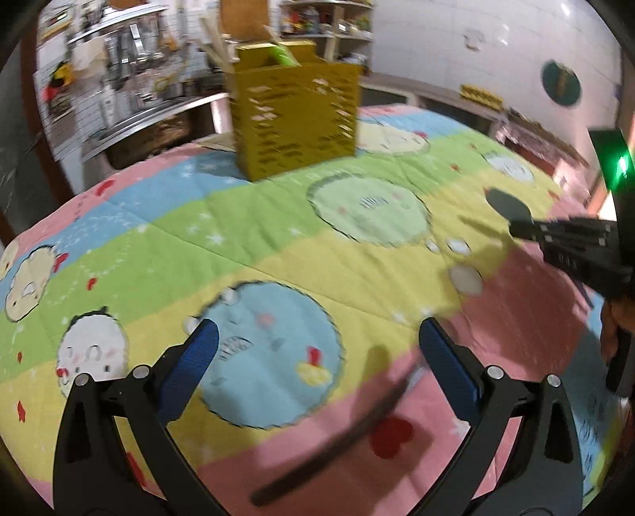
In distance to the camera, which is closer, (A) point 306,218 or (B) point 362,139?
(A) point 306,218

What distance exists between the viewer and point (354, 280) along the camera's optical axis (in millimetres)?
168

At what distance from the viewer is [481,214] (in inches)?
8.76

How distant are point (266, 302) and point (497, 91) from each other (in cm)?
198.7

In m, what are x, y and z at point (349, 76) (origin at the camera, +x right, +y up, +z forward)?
(0.037, 0.206, 0.231)

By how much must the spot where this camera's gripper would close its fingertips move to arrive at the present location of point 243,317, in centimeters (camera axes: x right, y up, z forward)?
(-4.7, -0.7, 1.8)

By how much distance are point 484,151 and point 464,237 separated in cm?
26.6

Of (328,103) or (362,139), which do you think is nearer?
(328,103)

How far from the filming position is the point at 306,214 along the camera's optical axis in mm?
216

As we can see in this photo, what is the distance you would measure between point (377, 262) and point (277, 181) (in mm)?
146

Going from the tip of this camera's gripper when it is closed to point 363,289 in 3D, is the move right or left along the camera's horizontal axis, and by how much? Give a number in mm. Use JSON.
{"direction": "right", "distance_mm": 31}

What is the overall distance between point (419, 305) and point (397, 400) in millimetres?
67

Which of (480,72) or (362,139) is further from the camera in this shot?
(480,72)

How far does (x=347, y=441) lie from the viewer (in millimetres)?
97

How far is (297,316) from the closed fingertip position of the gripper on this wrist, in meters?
0.022

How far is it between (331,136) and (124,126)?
1.046 metres

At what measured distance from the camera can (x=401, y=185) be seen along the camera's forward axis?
256mm

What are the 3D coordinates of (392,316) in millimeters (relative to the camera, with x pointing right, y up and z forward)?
(48, -41, 148)

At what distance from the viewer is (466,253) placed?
185 millimetres

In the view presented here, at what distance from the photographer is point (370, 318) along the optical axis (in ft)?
0.485

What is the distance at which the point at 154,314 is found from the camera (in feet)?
0.476

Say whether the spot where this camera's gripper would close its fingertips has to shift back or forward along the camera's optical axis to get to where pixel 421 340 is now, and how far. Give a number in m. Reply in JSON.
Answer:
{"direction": "back", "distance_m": 0.025}

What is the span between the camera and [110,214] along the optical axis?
0.225 m

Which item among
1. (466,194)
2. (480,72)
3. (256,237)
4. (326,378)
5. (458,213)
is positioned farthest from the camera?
(480,72)

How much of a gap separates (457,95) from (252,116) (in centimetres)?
153.9

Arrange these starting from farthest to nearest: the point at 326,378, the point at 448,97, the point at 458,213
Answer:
the point at 448,97
the point at 458,213
the point at 326,378

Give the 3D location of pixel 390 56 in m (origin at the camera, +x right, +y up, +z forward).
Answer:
(0.583, 1.570, 1.437)
